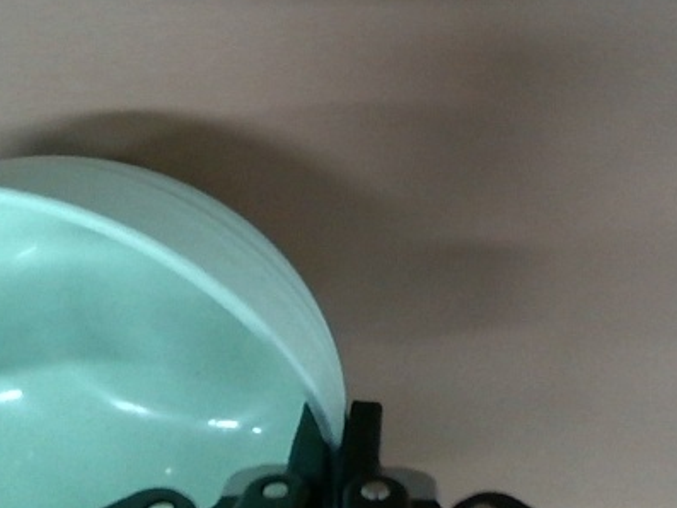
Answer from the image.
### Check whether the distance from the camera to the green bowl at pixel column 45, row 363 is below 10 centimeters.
no

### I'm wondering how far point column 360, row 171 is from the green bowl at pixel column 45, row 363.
10.9 centimeters

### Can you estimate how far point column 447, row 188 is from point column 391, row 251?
2.6 centimeters

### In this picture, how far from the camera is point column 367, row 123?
17.3 centimeters

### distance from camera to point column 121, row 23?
16.3 centimeters

